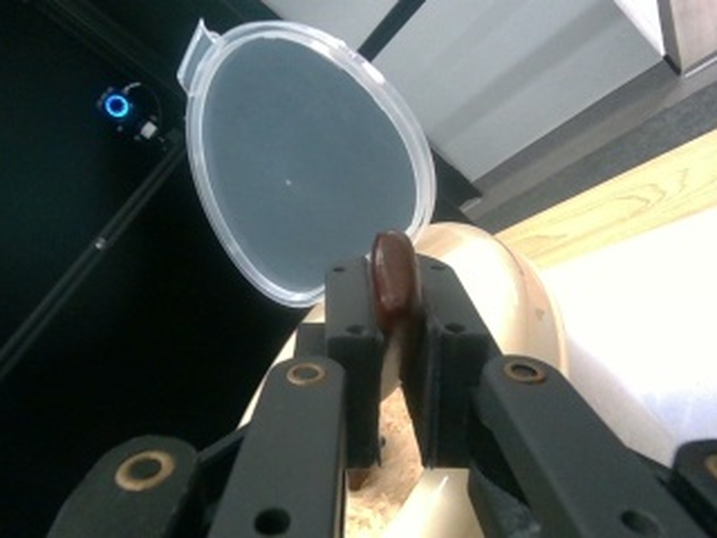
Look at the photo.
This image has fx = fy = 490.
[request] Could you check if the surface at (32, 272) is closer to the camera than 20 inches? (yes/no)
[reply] No
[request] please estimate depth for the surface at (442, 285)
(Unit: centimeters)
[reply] 9.5 centimeters
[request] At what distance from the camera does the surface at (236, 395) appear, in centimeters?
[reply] 125.4 centimeters
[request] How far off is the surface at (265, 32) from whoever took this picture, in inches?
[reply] 7.7 inches
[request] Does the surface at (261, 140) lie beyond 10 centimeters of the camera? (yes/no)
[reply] Yes
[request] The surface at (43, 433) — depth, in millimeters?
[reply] 983 millimeters
